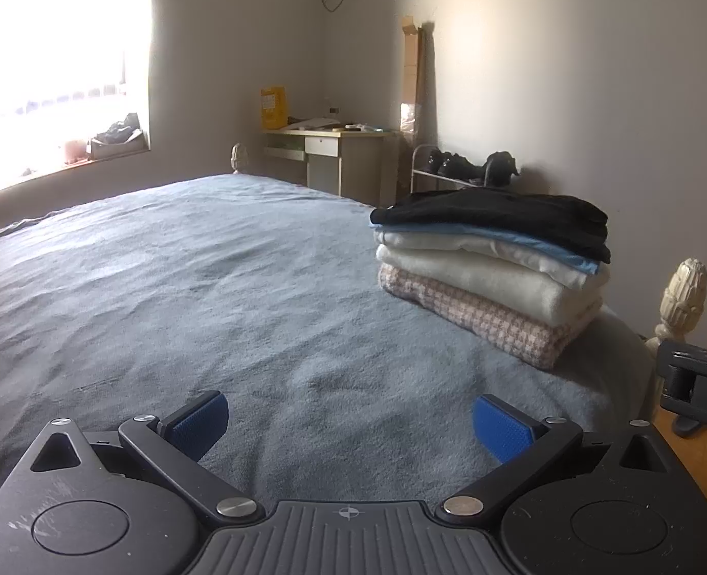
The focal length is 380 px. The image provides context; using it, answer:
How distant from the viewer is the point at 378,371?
40.3 cm

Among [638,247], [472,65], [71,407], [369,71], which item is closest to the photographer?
[71,407]

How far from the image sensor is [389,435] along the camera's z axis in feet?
1.050

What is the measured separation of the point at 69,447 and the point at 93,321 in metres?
0.517

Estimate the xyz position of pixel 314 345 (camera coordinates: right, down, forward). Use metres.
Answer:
(-0.045, 0.068, 0.448)

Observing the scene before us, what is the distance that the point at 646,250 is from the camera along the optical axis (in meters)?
1.242

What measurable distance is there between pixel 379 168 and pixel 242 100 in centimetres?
98.0

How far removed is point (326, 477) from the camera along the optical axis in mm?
281

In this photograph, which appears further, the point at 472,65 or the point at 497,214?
the point at 472,65

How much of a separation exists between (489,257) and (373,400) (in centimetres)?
20.3

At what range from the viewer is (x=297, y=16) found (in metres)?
2.093

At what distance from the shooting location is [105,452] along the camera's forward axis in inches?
3.11

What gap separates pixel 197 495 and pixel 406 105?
2134mm

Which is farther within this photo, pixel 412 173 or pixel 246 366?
pixel 412 173

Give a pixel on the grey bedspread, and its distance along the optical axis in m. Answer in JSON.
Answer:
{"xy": [195, 286], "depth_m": 0.596}

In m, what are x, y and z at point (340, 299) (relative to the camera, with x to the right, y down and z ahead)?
(-0.019, 0.018, 0.553)

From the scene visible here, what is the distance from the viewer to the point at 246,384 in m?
0.379

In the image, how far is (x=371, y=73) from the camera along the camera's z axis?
2077mm
